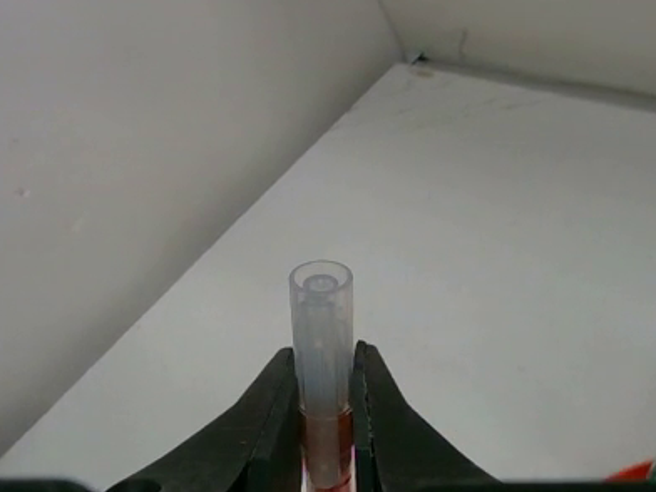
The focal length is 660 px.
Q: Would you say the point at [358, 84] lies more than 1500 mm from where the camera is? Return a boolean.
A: false
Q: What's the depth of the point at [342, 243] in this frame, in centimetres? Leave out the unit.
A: 65.4
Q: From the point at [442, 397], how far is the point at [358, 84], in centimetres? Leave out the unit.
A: 48.5
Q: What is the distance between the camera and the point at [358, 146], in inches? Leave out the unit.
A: 29.5
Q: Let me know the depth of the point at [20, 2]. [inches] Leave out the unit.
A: 24.0
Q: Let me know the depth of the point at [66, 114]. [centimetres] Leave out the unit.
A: 65.8
